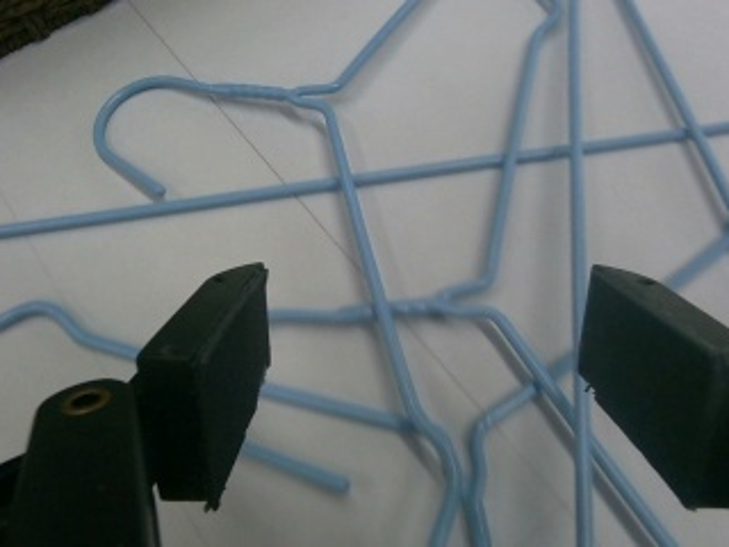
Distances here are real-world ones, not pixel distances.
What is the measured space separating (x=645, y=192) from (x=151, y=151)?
0.663 ft

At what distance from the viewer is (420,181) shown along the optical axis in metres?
0.20

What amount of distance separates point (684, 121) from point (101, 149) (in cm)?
24.5

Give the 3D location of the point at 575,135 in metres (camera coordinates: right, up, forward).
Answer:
(0.088, 0.058, 0.204)

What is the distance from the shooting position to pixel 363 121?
211 mm

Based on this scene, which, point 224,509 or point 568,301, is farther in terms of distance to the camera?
point 568,301

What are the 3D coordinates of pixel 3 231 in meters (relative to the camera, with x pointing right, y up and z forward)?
(-0.138, 0.016, 0.192)

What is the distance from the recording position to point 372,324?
0.576ft

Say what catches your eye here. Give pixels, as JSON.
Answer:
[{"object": "wires", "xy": [377, 308]}]

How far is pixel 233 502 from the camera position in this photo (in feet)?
0.51

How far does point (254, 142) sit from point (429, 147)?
0.07 m

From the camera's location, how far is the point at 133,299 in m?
0.18

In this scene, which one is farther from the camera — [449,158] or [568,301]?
[449,158]

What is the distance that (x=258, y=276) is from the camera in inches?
3.76

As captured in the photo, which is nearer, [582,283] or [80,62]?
[582,283]

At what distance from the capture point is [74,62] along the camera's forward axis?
228mm

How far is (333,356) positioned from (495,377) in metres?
0.06

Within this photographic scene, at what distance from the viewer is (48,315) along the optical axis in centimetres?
18.1
